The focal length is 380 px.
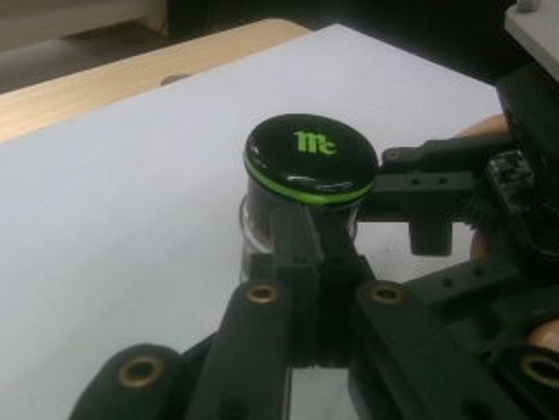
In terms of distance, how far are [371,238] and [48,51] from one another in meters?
1.908

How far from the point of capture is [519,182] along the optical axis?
12.3cm

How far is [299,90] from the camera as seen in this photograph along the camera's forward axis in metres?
0.370

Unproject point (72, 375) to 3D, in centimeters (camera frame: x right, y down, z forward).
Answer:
(-9.0, 7.2, 16.1)

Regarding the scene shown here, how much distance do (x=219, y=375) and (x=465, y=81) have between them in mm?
473

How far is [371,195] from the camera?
150mm

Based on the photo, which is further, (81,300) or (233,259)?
(233,259)

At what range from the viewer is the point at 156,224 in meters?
0.227

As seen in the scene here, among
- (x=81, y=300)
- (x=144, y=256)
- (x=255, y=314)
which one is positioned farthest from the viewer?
(x=144, y=256)

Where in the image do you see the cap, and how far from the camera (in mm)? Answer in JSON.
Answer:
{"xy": [311, 158], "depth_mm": 99}

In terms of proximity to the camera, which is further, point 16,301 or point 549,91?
point 16,301

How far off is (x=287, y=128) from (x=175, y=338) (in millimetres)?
123

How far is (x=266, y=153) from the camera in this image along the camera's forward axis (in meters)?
0.098

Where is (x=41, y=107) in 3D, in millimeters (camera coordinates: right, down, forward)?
(-216, -92, 333)

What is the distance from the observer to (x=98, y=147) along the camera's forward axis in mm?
269

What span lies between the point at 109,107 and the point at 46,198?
109 millimetres

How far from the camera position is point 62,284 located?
0.625 ft

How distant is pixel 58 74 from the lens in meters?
1.518
